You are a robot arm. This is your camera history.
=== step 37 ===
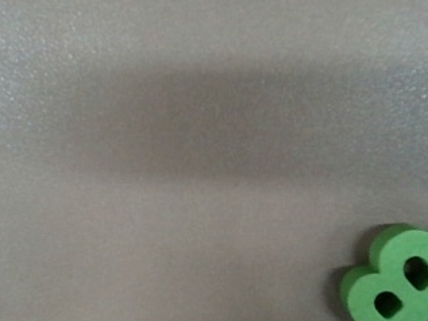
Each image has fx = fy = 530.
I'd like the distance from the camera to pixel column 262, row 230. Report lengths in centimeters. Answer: 15 cm
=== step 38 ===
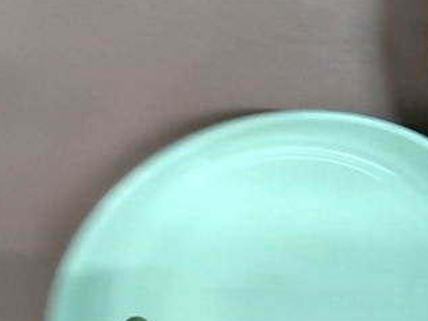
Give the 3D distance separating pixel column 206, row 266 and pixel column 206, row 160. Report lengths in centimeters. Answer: 5 cm
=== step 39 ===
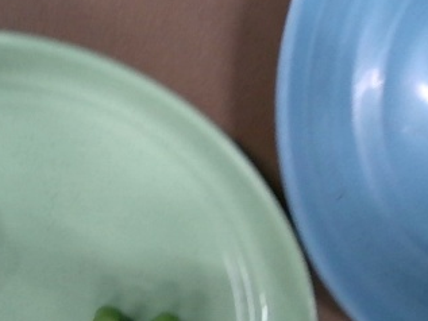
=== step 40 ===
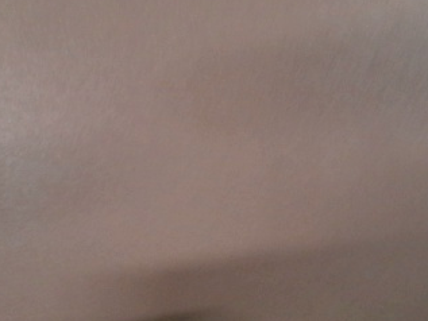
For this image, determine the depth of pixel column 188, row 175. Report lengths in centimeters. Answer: 20 cm
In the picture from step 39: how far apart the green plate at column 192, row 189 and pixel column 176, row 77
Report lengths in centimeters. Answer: 4 cm
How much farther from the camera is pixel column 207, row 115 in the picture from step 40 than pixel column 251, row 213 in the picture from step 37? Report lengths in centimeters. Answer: 5 cm
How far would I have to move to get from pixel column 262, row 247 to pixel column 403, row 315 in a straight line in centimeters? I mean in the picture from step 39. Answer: 5 cm
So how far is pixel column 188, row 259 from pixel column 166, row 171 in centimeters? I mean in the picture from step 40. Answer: 4 cm
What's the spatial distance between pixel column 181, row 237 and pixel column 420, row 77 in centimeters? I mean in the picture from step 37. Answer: 8 cm
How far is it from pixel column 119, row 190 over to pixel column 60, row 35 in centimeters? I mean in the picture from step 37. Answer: 4 cm
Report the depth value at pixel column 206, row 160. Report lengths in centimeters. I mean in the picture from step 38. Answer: 21 cm
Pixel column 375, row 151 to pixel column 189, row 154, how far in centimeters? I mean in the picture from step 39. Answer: 6 cm
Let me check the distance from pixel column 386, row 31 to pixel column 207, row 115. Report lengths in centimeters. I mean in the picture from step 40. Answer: 7 cm
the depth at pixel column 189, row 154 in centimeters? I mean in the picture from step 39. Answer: 16 cm
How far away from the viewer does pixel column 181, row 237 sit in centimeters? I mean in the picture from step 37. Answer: 14 cm
